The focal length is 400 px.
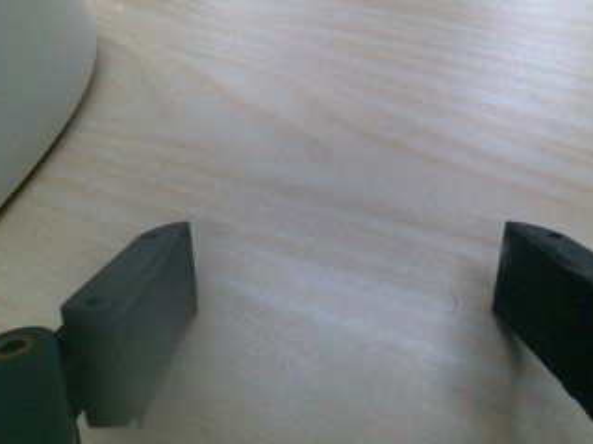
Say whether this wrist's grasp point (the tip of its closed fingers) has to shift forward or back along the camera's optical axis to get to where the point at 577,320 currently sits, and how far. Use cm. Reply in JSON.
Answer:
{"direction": "back", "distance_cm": 4.2}

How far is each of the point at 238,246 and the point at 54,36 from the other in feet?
0.338

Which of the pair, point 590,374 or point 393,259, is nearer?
point 590,374

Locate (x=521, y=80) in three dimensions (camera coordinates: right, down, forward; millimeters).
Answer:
(87, -55, 152)

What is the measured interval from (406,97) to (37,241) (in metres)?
0.143

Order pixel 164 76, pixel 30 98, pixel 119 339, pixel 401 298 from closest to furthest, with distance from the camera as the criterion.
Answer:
pixel 119 339
pixel 401 298
pixel 30 98
pixel 164 76

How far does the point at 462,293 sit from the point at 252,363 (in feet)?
0.214

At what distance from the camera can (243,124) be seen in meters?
0.155

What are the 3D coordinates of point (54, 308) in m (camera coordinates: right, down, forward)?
(-0.077, 0.027, 0.130)

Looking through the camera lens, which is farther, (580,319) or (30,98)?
(30,98)

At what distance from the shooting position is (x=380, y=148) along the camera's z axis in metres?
0.144

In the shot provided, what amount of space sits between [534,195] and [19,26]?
178 millimetres

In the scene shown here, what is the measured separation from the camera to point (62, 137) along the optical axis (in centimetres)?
16.1

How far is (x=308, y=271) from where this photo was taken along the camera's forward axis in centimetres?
12.7

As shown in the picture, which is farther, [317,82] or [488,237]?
[317,82]

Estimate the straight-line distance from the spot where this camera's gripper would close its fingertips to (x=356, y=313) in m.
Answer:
0.023

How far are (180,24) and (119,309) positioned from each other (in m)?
0.159

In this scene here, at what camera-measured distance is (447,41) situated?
6.52 inches

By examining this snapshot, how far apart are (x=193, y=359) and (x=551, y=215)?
0.395 ft

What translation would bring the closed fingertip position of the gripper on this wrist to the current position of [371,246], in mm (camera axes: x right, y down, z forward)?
(11, 2, 16)

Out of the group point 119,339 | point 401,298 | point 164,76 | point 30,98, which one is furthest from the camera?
point 164,76

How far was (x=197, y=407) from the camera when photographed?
0.367 ft

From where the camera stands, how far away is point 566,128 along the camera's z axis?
141 millimetres

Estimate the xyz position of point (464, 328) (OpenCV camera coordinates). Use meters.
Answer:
(0.048, 0.031, 0.114)

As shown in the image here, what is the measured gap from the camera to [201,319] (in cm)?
12.4

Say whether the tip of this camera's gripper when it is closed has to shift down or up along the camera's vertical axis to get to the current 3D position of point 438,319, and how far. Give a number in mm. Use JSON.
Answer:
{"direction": "down", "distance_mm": 22}

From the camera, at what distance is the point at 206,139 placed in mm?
154
